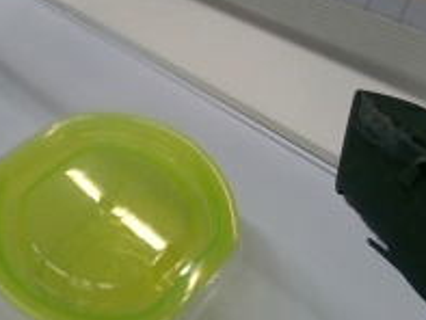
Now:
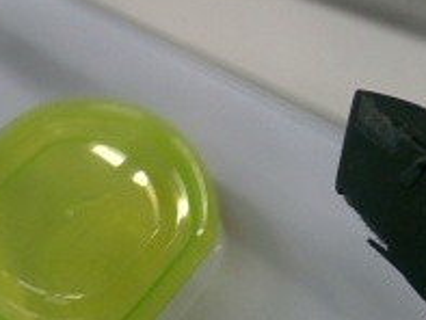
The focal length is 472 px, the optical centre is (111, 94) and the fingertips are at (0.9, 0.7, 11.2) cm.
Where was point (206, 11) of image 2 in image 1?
[214, 50]
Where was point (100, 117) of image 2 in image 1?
[130, 130]
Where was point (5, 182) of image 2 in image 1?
[40, 179]
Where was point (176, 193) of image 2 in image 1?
[198, 203]
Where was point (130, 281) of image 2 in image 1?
[155, 276]
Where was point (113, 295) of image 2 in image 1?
[139, 288]
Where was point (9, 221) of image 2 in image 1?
[43, 214]
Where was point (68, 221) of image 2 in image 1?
[98, 219]
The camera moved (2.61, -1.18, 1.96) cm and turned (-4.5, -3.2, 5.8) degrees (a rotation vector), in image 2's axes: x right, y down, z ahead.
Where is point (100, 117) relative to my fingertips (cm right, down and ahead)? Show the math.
In image 1: (130, 130)
Lens distortion: small
Corrected for the turn = (130, 130) rotated by (4.5, 3.2, -5.8) degrees = (158, 90)
Shift in x = 158 - 100 = 58 px
Pixels from centre = 158 - 111 = 47 px
Depth = (focal length * move right - pixels from centre * move ahead) / shift = (472 * 2.61 - 47 * 1.96) / 58 = (1231.92 - 92.12) / 58 = 1139.8 / 58 = 19.7 cm
Right of the camera = (x - centre x) * depth / focal length = (100 - 111) * 19.7 / 472 = -0.5 cm
Down from the camera = (y - centre y) * depth / focal length = (117 - 94) * 19.7 / 472 = 1.0 cm
Offset = (right, down, depth) - fingertips = (-0.5, 1.0, 19.7) - (0.9, 0.7, 11.2) = (-1.4, 0.3, 8.5) cm
Between the fingers? no
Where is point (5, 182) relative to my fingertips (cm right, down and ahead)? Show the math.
In image 1: (40, 179)
Lens distortion: small
Corrected for the turn = (40, 179) rotated by (4.5, 3.2, -5.8) degrees = (74, 146)
Shift in x = 74 - 5 = 69 px
Pixels from centre = 74 - 111 = -37 px
Depth = (focal length * move right - pixels from centre * move ahead) / shift = (472 * 2.61 - (-37) * 1.96) / 69 = (1231.92 - (-72.52)) / 69 = 1304.44 / 69 = 18.9 cm
Right of the camera = (x - centre x) * depth / focal length = (5 - 111) * 18.9 / 472 = -4.2 cm
Down from the camera = (y - centre y) * depth / focal length = (182 - 94) * 18.9 / 472 = 3.5 cm
Offset = (right, down, depth) - fingertips = (-4.2, 3.5, 18.9) - (0.9, 0.7, 11.2) = (-5.1, 2.8, 7.7) cm
Between the fingers? no
